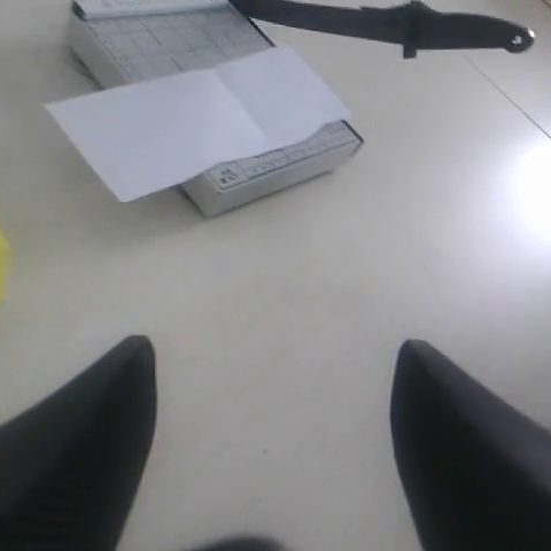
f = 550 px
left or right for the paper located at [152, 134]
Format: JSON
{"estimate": "left"}

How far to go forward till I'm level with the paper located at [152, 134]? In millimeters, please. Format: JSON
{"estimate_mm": 319}

